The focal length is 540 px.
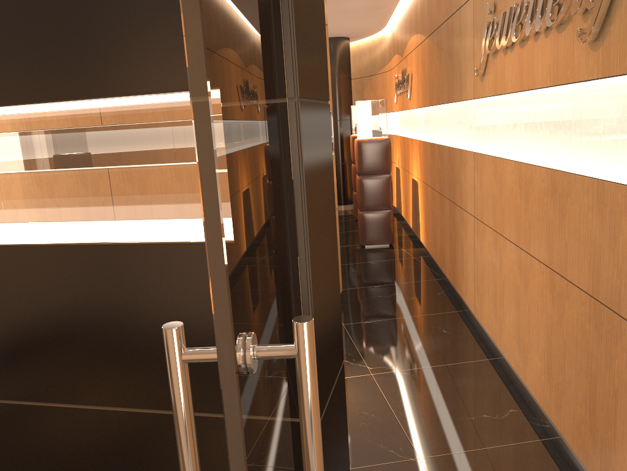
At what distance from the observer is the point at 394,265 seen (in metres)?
6.61

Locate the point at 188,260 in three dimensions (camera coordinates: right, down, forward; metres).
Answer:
(-0.34, 0.07, 1.50)

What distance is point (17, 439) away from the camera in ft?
5.84

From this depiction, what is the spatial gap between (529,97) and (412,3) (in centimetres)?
454

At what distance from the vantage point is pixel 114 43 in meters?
1.42

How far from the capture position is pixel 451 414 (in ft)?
10.6

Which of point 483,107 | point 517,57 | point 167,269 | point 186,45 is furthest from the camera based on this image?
point 483,107

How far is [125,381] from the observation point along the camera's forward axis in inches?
64.4

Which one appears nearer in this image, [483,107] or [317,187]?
[317,187]

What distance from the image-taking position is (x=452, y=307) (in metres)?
5.03

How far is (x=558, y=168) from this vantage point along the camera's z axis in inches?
105

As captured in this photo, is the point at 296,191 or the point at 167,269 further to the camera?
the point at 167,269

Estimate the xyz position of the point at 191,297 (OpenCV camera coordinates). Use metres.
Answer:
(-0.34, 0.17, 1.52)

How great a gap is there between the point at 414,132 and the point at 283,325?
6.74m

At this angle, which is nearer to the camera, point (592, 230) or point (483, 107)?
point (592, 230)

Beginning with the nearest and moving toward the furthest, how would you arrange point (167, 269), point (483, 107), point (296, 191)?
point (296, 191) < point (167, 269) < point (483, 107)

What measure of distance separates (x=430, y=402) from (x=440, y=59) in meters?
3.44

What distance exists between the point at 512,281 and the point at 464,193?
1.36m

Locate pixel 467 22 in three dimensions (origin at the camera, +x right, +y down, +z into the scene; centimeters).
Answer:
(121, -166, 425)

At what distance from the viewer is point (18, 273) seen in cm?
164

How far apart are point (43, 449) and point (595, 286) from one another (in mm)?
2214

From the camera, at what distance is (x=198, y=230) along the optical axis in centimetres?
148

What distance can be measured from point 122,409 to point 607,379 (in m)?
1.91
